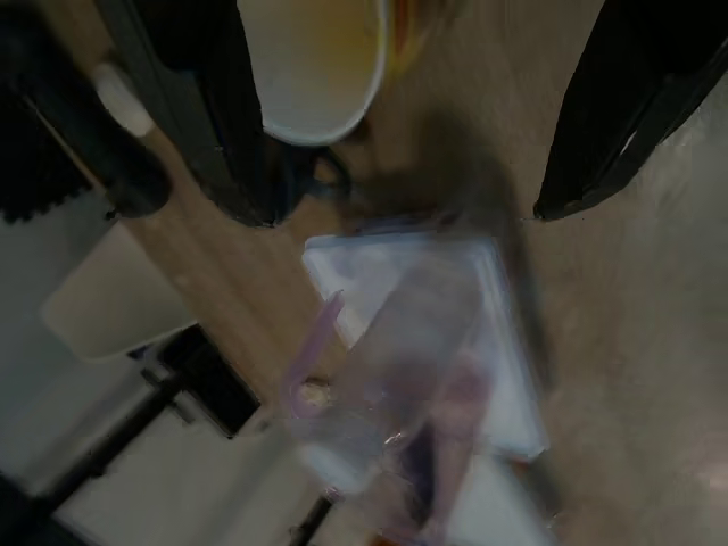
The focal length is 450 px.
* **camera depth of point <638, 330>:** 24.9 centimetres
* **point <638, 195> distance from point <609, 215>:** 1.7 centimetres
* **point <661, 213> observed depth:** 20.4 centimetres
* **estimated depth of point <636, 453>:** 30.4 centimetres
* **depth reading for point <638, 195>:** 20.5 centimetres
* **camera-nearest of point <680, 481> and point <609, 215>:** Point <609, 215>
